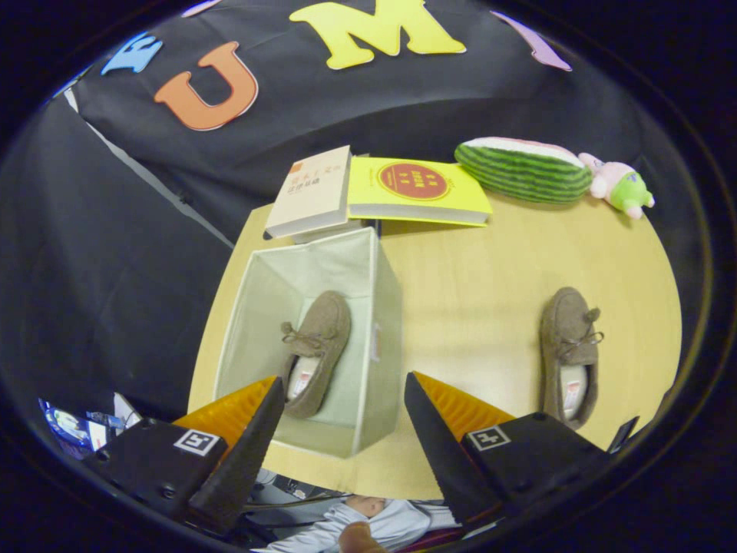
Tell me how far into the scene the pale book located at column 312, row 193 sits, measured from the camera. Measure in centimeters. 47.6
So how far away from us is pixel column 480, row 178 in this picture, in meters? 0.459
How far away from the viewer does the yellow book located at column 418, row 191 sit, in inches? 17.0
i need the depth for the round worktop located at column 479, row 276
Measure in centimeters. 39.6
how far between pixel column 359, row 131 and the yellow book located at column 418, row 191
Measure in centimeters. 31.4
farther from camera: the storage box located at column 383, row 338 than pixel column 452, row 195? no
